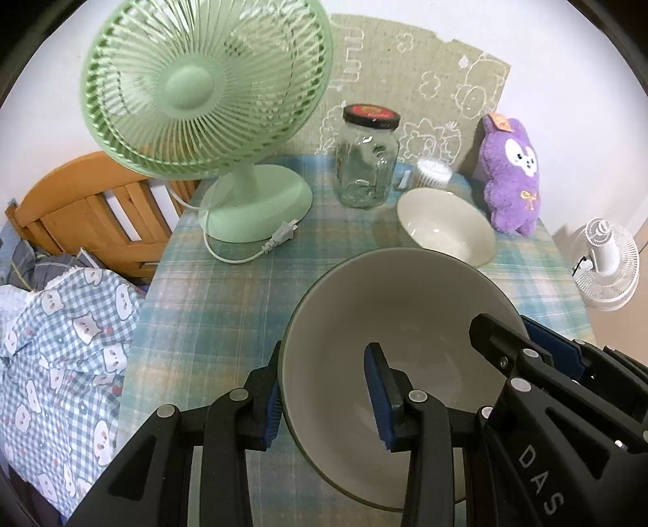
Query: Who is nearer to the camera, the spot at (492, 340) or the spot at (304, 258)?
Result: spot at (492, 340)
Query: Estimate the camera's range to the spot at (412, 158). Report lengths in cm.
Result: 41.0
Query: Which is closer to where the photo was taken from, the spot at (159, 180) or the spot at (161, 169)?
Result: spot at (161, 169)
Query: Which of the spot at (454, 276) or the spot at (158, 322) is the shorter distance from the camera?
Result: spot at (454, 276)
